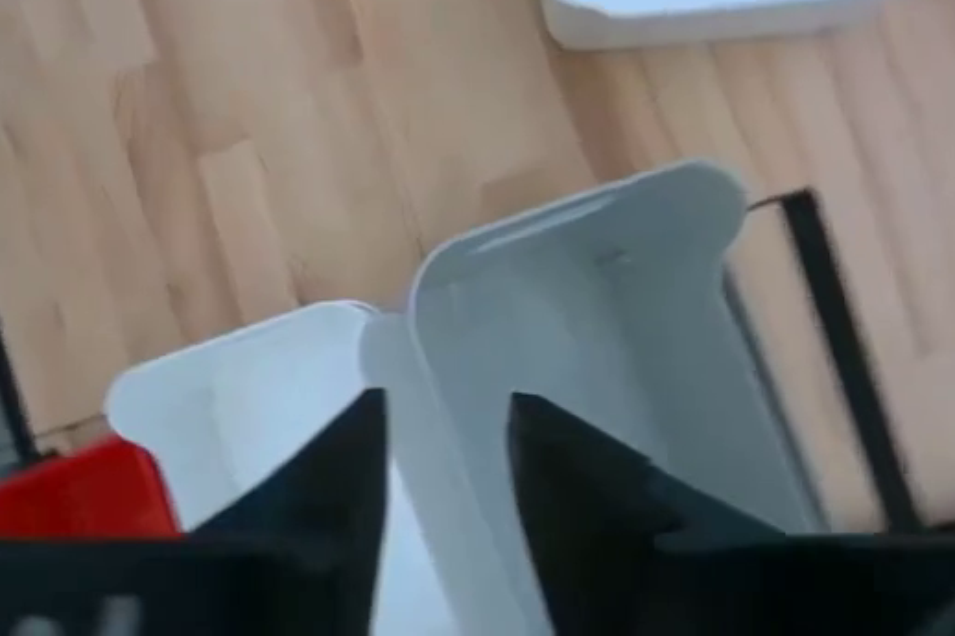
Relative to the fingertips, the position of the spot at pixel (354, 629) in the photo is lower.
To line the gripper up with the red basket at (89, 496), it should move 21.2 cm to the left and 19.6 cm down.
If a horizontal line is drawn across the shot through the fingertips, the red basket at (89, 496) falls below it.
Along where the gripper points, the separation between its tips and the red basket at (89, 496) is 22.4 cm.
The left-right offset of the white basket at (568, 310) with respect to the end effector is 8.7 cm to the right.
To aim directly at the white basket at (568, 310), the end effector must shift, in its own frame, down.
